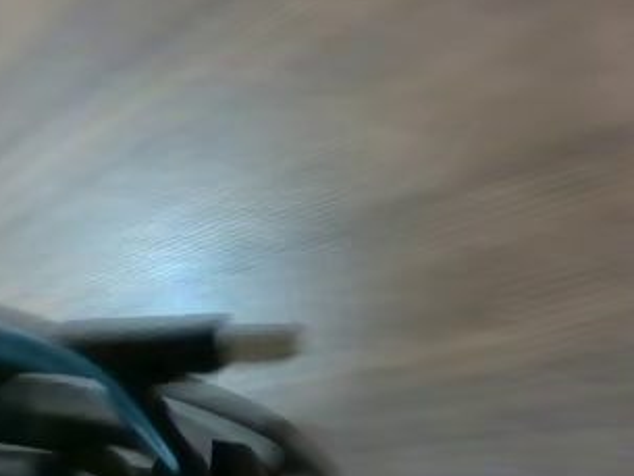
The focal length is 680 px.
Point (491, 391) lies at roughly 8.0 inches from the camera.
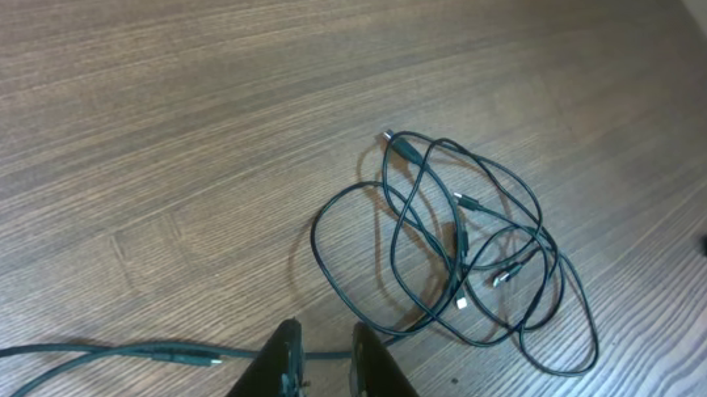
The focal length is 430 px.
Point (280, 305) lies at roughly 11.5 inches from the camera.
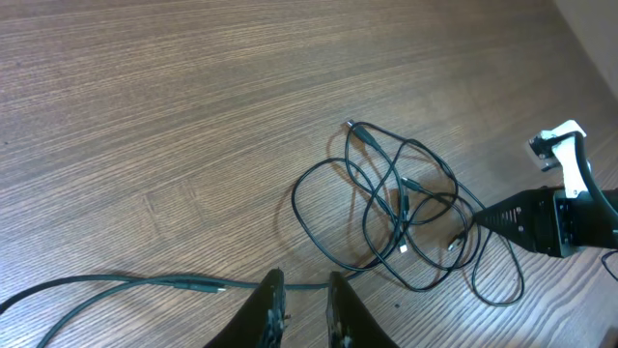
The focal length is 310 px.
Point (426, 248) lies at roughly 14.3 inches from the camera.
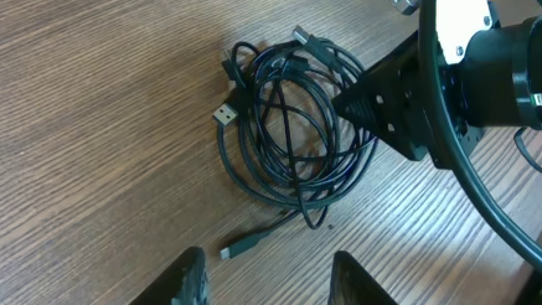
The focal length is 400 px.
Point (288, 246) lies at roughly 12.4 inches from the camera.
